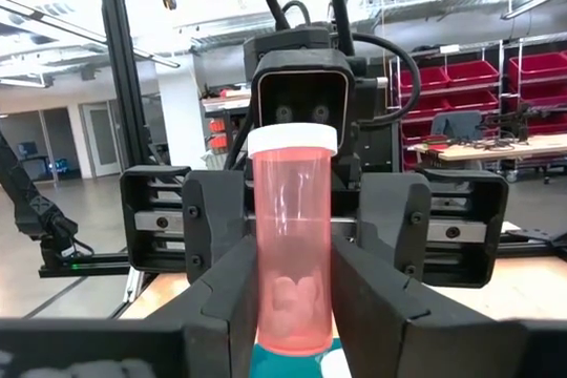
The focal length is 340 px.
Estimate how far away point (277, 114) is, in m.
0.17
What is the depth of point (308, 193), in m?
0.09
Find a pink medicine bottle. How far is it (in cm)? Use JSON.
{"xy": [292, 148], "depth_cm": 9.3}
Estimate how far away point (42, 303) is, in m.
2.44
